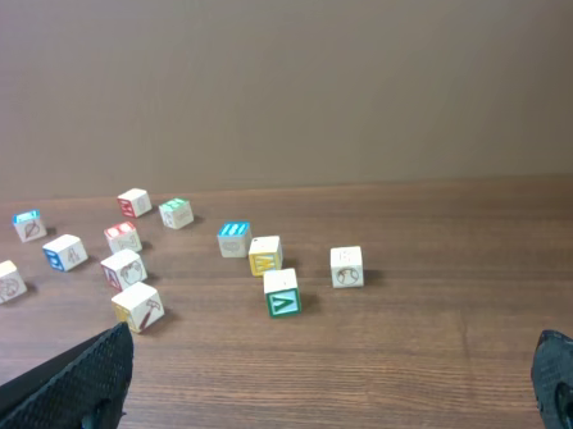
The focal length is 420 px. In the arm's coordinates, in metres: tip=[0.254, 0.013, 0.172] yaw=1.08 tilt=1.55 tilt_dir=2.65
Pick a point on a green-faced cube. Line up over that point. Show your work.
Green-faced cube: at (281, 292)
Going straight down, the gripper lands: below the image
Gap right in the image: about -0.061 m
Gap up in the image: about 0.226 m
Image right, in the arm's axes = (cos(yaw), sin(yaw)) = (cos(1.08), sin(1.08)) = (0.471, 0.882)
Image up, in the arm's axes = (-sin(yaw), cos(yaw)) = (-0.882, 0.471)
Move = gap right * image right + gap up * image up = -0.061 * (0.471, 0.882) + 0.226 * (-0.882, 0.471) = (-0.228, 0.053) m
New position = tip + move = (0.254, 0.013) + (-0.228, 0.053) = (0.026, 0.066) m
Length of the move = sqrt((-0.228)^2 + 0.053^2) = 0.234 m
Already lined up (within 0.02 m)? 0.234 >= 0.02, so no
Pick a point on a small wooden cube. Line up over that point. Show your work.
Small wooden cube: at (139, 306)
Going straight down, the gripper lands: below the image
Gap right in the image: about -0.188 m
Gap up in the image: about 0.218 m
Image right, in the arm's axes = (cos(yaw), sin(yaw)) = (cos(1.08), sin(1.08)) = (0.471, 0.882)
Image up, in the arm's axes = (-sin(yaw), cos(yaw)) = (-0.882, 0.471)
Move = gap right * image right + gap up * image up = -0.188 * (0.471, 0.882) + 0.218 * (-0.882, 0.471) = (-0.281, -0.063) m
New position = tip + move = (0.254, 0.013) + (-0.281, -0.063) = (-0.027, -0.050) m
Length of the move = sqrt((-0.281)^2 + (-0.063)^2) = 0.288 m
Already lined up (within 0.02 m)? 0.288 >= 0.02, so no
